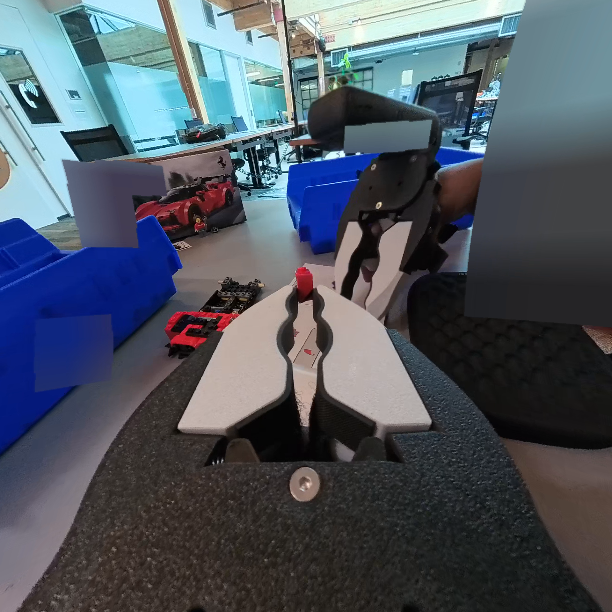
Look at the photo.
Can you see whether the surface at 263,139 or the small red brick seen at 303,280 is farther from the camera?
The surface at 263,139.
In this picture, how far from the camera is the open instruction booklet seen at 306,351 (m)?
Roughly 0.24 meters.
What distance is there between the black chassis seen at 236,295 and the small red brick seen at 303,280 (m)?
Roughly 0.20 meters.
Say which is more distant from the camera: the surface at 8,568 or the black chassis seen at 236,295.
The black chassis seen at 236,295.
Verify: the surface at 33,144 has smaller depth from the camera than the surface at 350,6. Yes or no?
Yes.
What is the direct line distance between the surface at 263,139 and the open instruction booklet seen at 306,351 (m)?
Roughly 4.23 meters.
